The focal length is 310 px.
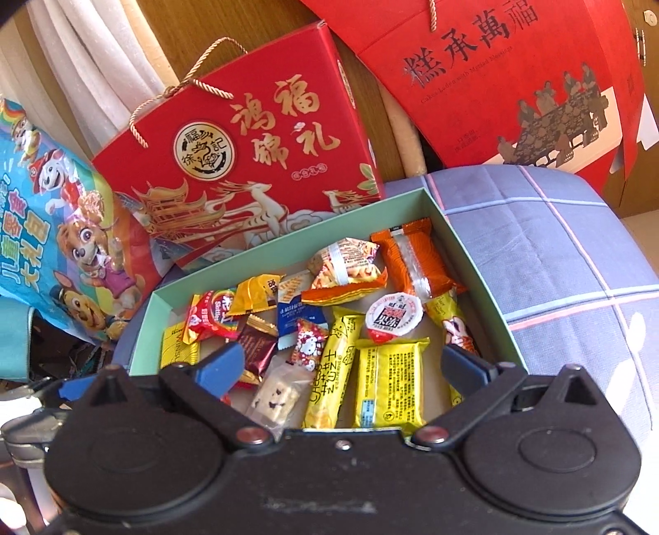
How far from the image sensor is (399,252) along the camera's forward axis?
1.021 ft

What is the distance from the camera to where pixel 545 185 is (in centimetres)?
35.9

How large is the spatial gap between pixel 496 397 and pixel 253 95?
29.0 centimetres

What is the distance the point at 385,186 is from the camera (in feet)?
1.44

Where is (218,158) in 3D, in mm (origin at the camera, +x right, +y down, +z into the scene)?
(-130, -121, 293)

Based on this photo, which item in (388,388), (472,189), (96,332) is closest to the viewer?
(388,388)

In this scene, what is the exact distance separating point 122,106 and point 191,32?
152mm

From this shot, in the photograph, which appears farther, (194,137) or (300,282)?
(300,282)

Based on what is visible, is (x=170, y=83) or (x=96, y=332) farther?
(x=96, y=332)

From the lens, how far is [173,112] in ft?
0.81

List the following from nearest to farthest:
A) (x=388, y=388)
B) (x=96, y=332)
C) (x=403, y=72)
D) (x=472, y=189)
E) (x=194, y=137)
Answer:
(x=388, y=388)
(x=194, y=137)
(x=403, y=72)
(x=472, y=189)
(x=96, y=332)

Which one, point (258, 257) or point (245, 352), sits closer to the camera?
point (245, 352)

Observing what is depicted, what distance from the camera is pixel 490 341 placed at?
0.750ft

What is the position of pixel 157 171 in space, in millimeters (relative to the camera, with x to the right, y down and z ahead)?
(-215, -118, 300)

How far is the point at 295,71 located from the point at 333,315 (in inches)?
9.12

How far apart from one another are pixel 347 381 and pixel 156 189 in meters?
0.31

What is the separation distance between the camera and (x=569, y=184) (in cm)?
36.1

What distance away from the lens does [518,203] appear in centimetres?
33.7

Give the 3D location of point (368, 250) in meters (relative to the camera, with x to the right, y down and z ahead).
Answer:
(0.029, -0.022, 0.318)

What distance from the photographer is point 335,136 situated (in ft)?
0.92

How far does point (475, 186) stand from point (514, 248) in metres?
0.13

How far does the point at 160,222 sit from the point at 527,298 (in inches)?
17.54

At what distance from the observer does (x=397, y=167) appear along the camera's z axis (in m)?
0.45
